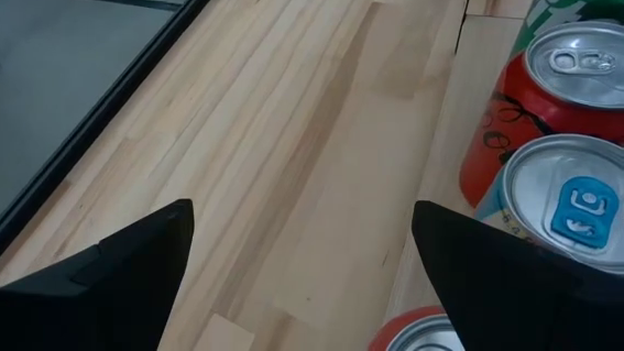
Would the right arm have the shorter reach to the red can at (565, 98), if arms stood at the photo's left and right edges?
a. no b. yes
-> b.
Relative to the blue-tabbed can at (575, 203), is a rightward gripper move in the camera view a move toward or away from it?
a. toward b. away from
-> a.
